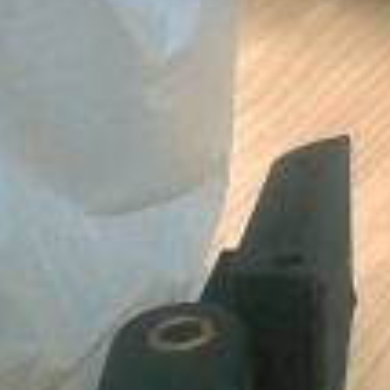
Looking at this photo, what's the depth of the spot at pixel [260, 78]? Report lengths in meters. A rough figure will do. Answer in a sentence.
Answer:
In camera coordinates, the spot at pixel [260, 78] has a depth of 0.32 meters.
Judge whether the spot at pixel [293, 384] lies more than 0.06 meters away from the camera. Yes or no?
Answer:
yes
I need the depth offset of the spot at pixel [329, 78] relative to the spot at pixel [304, 180], please. Report lengths in meters. A rough figure will do. Answer in a sentence.
Answer:
In this image, the spot at pixel [329, 78] is behind the spot at pixel [304, 180] by roughly 0.22 meters.
Quick sanity check: the spot at pixel [388, 103] more than 0.2 meters out from the camera? Yes or no?
Answer:
yes
I wonder if the spot at pixel [238, 165] is further away from the camera than the spot at pixel [355, 366]. Yes or no?
Answer:
yes
Could you work out the distance between the spot at pixel [304, 180] and the spot at pixel [388, 103]? Report lengths in meters. A rough figure will do. Answer in a sentence.
Answer:
The spot at pixel [388, 103] lies at a distance from the spot at pixel [304, 180] of about 0.23 meters.
